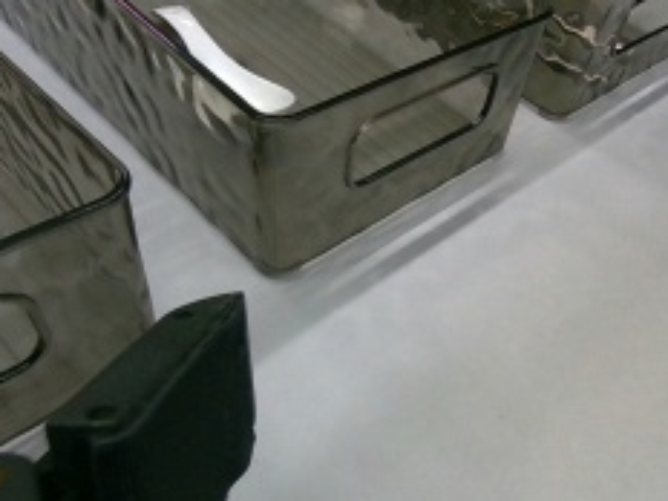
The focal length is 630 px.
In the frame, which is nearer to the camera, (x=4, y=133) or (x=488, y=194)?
(x=4, y=133)

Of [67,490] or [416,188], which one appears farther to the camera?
[416,188]

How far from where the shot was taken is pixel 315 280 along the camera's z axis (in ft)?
0.833

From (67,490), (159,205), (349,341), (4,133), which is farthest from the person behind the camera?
(159,205)

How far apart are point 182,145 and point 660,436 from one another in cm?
21.2

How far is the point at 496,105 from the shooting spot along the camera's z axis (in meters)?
0.280

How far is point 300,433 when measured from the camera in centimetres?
20.9

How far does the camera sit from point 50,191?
0.248 m

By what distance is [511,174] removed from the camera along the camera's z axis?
307mm

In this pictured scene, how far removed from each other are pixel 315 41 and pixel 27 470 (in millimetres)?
335

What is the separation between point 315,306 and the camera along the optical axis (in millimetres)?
246

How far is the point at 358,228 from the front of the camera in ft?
0.877

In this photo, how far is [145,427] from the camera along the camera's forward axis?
0.228 feet

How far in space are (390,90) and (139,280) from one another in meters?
0.103

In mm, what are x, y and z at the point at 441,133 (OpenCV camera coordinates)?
(56, -60, 318)

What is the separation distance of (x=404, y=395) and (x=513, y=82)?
15.3 centimetres

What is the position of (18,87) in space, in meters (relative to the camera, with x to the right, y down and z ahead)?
(-0.092, -0.048, 0.207)

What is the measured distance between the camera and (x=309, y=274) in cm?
25.6

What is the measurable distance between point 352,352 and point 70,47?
0.614 ft

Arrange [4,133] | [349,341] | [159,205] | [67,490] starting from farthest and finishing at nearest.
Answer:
[159,205] → [4,133] → [349,341] → [67,490]

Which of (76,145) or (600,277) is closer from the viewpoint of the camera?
(76,145)

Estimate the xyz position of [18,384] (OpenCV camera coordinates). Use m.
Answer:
(-0.087, 0.038, 0.189)

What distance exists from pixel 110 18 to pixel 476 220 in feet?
0.544
